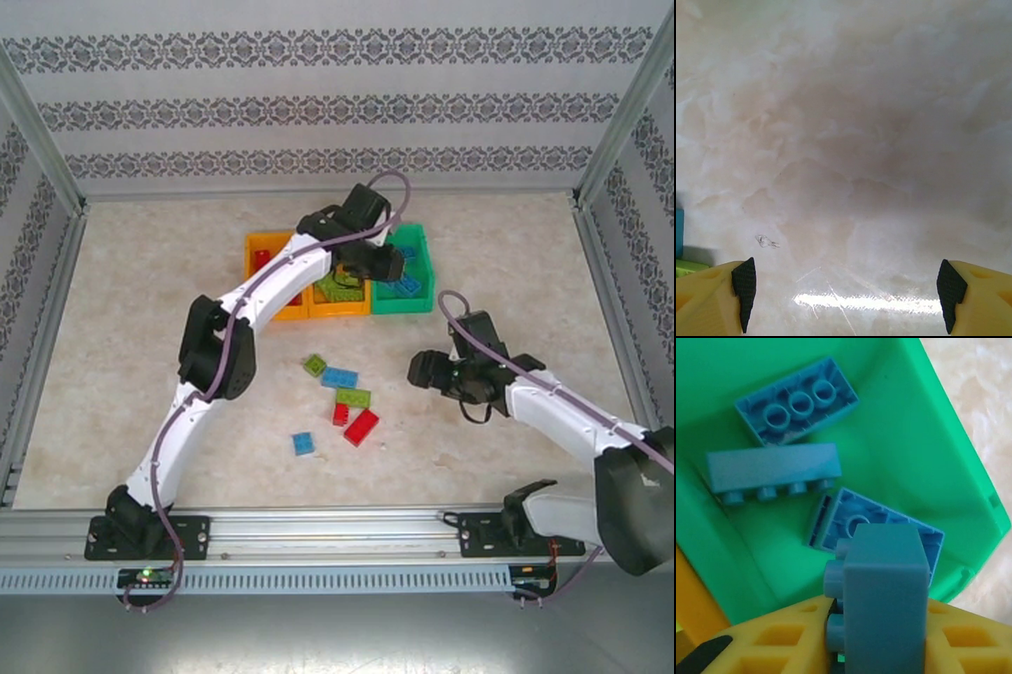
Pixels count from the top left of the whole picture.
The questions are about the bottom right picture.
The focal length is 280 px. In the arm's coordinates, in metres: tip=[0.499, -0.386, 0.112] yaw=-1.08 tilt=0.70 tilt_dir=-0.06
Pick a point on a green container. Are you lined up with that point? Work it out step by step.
Green container: at (932, 437)
Going straight down, the gripper lands at: (817, 578)
Gap right in the image ≈ 0.038 m
Gap up in the image ≈ 0.074 m
Image right, in the arm's axes = (cos(yaw), sin(yaw)) = (cos(-1.08), sin(-1.08)) = (0.471, -0.882)
Image up, in the arm's axes = (-sin(yaw), cos(yaw)) = (0.882, 0.471)
Move = gap right · image right + gap up · image up = 0.038 · (0.471, -0.882) + 0.074 · (0.882, 0.471) = (0.083, 0.001) m
Target = tip + move = (0.499, -0.386) + (0.083, 0.001) = (0.582, -0.385) m
Length of the move = √(0.083² + 0.001²) = 0.083 m
Lined up (within 0.02 m)? 0.083 ≥ 0.02, so no
